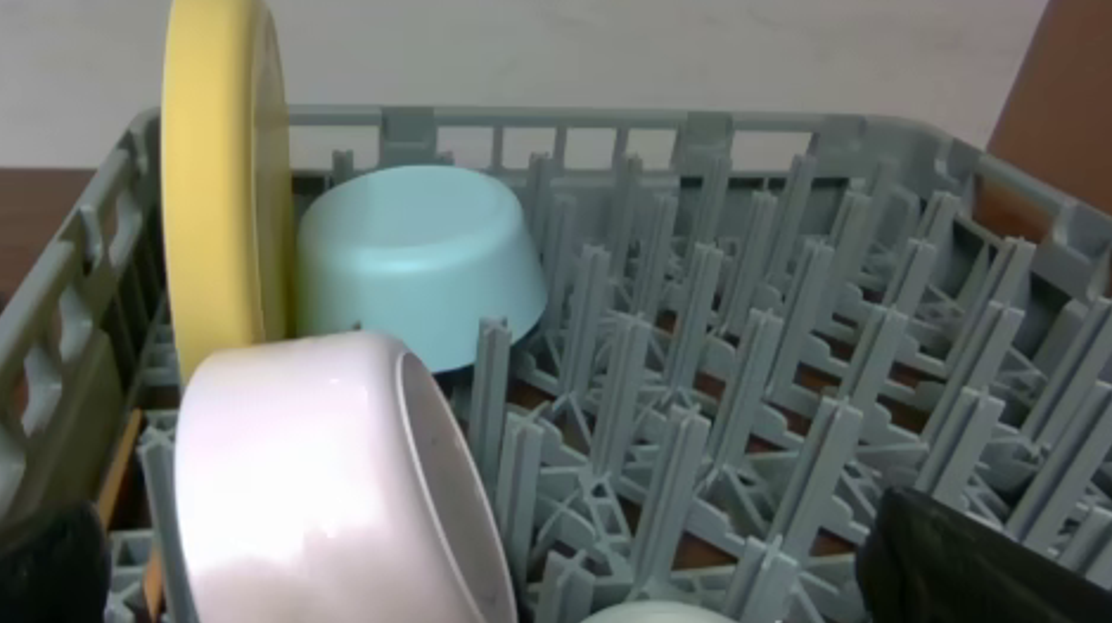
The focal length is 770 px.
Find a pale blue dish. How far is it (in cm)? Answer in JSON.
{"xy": [418, 254], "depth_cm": 30.0}
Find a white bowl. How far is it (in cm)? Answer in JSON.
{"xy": [344, 562], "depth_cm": 15.5}
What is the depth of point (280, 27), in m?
0.553
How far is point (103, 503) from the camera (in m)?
0.286
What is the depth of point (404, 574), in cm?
15.8
